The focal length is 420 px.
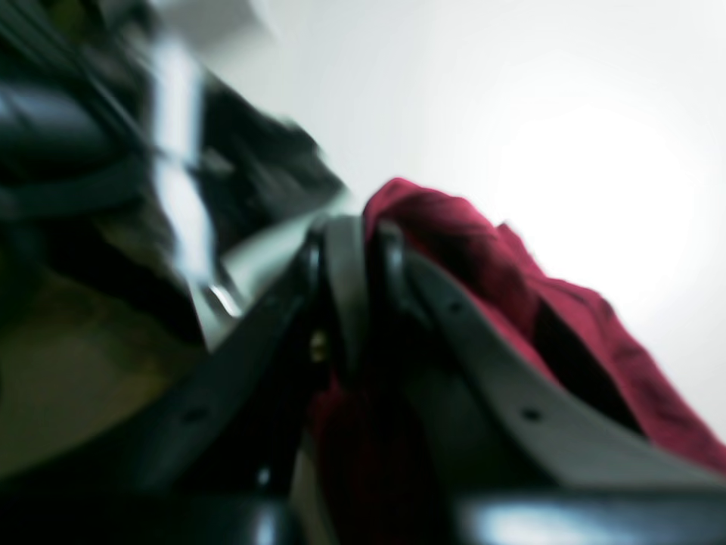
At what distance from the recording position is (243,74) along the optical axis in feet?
1.091

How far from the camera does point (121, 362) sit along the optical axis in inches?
50.29

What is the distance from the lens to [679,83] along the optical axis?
9.82 inches

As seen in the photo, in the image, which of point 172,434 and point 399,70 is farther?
point 399,70

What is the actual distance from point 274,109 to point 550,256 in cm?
22.1

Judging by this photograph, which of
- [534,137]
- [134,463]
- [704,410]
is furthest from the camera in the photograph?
[534,137]

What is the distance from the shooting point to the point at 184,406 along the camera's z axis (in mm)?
59

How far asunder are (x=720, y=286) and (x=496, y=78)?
0.594 ft

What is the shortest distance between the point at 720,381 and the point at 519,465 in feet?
0.687

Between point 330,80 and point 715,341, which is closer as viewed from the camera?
point 715,341

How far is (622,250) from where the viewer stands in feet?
0.731

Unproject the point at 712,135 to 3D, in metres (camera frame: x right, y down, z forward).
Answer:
(0.201, -0.078, 0.234)

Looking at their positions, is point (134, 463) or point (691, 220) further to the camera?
point (691, 220)

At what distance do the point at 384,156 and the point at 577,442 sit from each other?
247 millimetres

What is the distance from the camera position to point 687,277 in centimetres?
21.1

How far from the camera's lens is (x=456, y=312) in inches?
3.15

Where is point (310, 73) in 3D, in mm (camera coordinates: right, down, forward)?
(-40, -152, 317)

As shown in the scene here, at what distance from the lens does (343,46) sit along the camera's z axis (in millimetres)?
319

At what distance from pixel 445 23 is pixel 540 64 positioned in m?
0.079

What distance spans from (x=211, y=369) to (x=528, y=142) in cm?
24.9

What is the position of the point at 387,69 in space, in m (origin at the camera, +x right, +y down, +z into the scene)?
(0.018, -0.148, 0.302)

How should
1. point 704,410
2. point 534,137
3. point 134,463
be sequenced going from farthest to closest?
1. point 534,137
2. point 704,410
3. point 134,463

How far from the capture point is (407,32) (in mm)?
310
